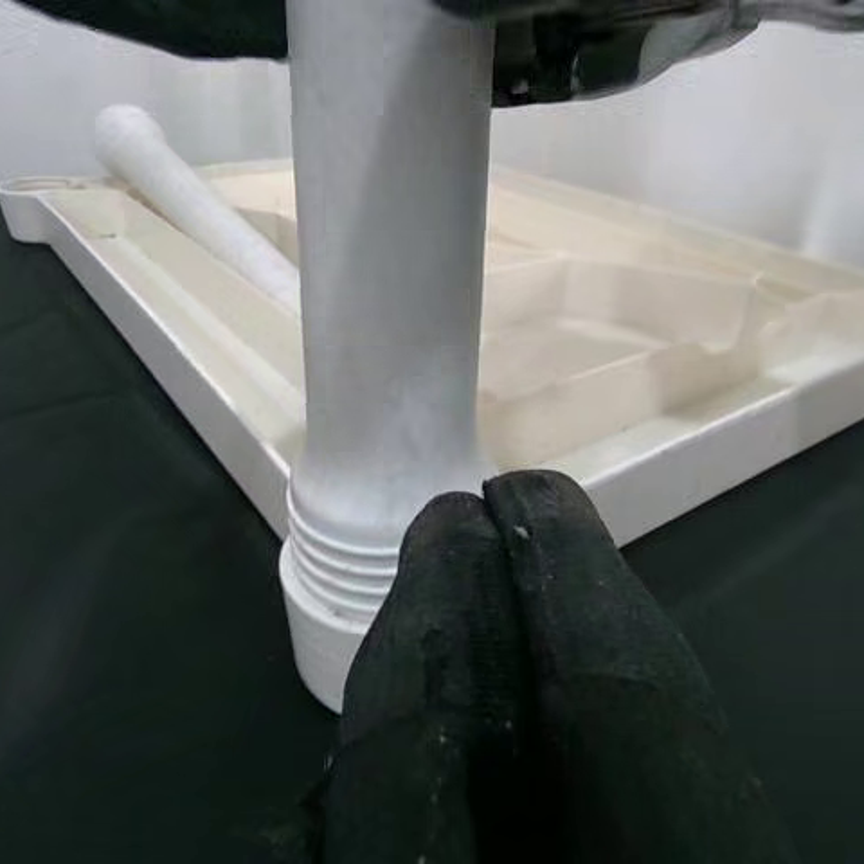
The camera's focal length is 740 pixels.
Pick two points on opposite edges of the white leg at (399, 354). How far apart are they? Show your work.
Real span ≈ 3.4 cm
Edges: (305, 353), (478, 356)
Apparent span = sqrt((478 - 305)^2 + (356 - 353)^2) = 173 px
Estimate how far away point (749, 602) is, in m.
0.228
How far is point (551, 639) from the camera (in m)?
0.063
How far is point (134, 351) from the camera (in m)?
0.356
